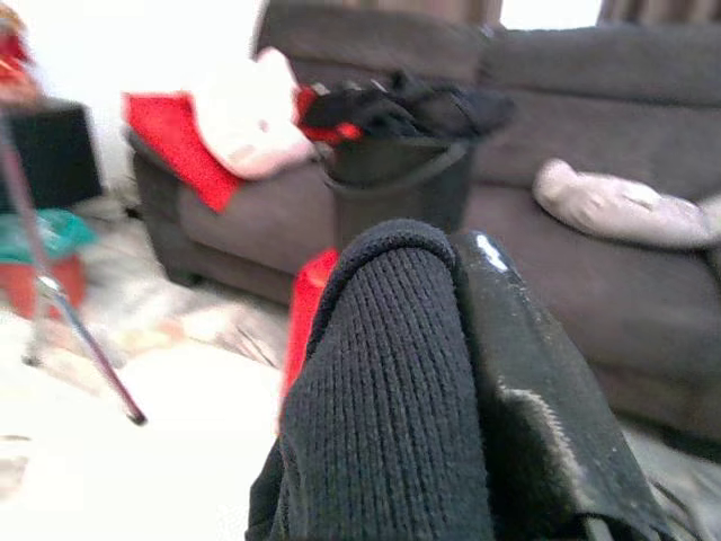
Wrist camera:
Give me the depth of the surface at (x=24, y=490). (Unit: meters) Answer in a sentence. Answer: The camera is 0.893 m from the surface at (x=24, y=490).
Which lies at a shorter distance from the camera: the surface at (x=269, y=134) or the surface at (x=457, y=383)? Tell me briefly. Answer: Going with the surface at (x=457, y=383).
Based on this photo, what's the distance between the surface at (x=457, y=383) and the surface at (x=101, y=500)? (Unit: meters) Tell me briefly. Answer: approx 1.068 m
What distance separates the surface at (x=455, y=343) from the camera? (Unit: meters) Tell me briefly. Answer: Roughly 0.060 m from the viewpoint.
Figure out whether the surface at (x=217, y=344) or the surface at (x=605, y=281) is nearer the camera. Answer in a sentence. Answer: The surface at (x=605, y=281) is closer.
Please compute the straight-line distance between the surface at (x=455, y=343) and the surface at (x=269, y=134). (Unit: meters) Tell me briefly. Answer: Looks like 1.256 m.
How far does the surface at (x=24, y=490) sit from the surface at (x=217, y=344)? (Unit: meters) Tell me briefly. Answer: Looks like 0.528 m.
